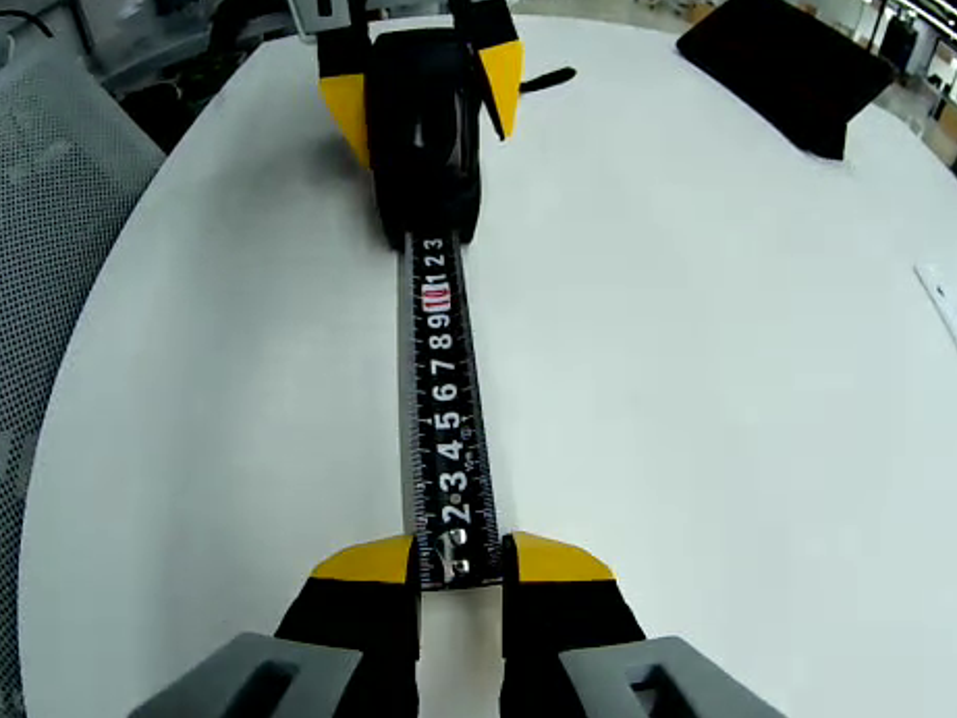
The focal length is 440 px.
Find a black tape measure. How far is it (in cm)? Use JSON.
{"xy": [455, 530], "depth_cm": 11.7}
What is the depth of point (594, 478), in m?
0.14
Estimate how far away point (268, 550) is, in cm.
12.2
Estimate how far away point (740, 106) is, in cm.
30.2
